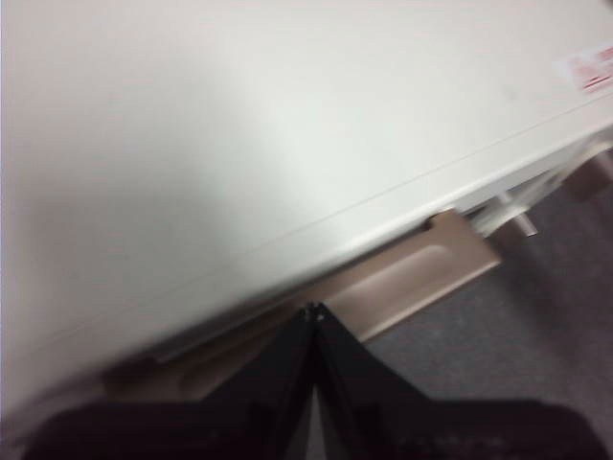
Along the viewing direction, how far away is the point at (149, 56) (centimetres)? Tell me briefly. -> The camera is 15.9 centimetres from the point at (149, 56).
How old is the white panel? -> Can't tell from the photo.
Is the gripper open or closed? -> It looks closed.
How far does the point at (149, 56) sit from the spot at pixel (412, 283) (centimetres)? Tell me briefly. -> 12.5 centimetres
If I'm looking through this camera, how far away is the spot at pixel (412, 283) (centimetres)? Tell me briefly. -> Close to 15.3 centimetres.
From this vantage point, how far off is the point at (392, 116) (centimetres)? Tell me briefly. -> I'd say 16.6 centimetres.
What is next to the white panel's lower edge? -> A shiny brownish strip is next to the white panel's lower edge.
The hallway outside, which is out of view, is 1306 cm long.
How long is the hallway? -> The hallway is 1306 cm long.
